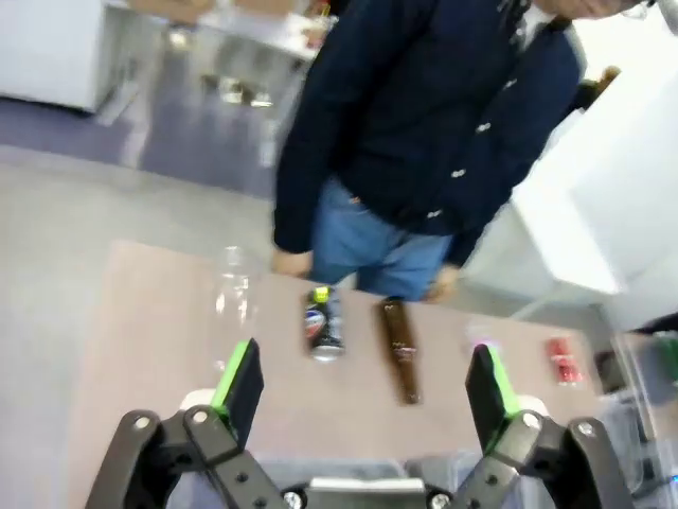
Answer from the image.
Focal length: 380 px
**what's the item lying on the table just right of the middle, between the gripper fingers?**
a brown bottle

**Of the two, point x=595, y=137 and point x=421, y=20, which one is farther back?**
point x=595, y=137

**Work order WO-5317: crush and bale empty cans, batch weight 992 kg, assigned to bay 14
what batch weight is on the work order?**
The batch weight is 992 kg.

**The red can at pixel x=561, y=362 farther than the dark can at pixel x=323, y=321 by? Round it.**
around 0.2 metres

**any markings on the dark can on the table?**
Yes, it has a round red, white and blue logo on its side.

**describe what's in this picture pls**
A robot gripper is held over a table with bottles and cans on it, while a person in a dark button-up shirt and jeans stands on the far side.

**Is the camera closer to point x=627, y=271 than to point x=498, y=471?**
no

